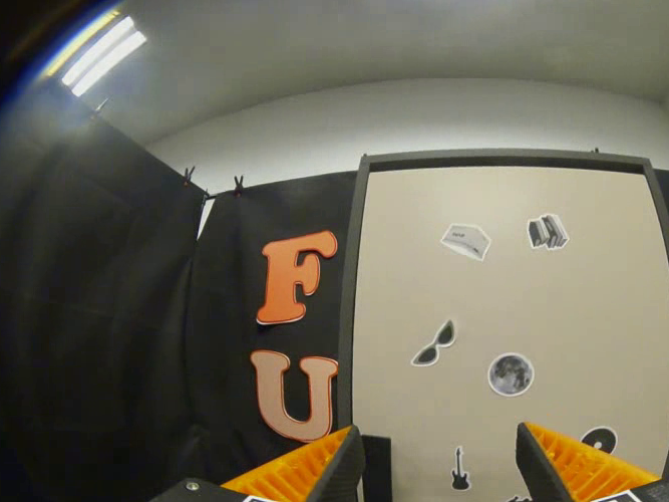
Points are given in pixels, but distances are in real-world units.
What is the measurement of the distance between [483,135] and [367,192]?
1.208 metres

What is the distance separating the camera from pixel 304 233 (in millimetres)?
1023

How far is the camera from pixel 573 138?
1.134 metres

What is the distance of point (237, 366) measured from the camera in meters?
0.955

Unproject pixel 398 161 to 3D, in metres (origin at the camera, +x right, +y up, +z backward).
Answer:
(0.069, 0.123, -0.373)

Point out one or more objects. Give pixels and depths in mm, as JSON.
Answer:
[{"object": "closed shoe cabinet door", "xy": [516, 380], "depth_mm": 239}]

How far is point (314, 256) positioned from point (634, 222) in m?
0.815

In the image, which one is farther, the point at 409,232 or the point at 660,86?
the point at 660,86

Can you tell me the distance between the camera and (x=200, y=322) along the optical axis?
3.427 feet

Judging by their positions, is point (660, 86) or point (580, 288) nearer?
point (580, 288)

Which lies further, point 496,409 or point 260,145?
point 260,145

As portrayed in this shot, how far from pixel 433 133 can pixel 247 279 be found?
1060 mm

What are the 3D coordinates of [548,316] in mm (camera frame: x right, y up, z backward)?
(193, -67, -248)

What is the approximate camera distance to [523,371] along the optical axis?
0.239 m

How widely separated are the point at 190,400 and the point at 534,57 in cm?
228.9

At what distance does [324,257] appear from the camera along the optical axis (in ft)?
3.147

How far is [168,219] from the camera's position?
1.074 meters

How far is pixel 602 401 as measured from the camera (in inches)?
7.55
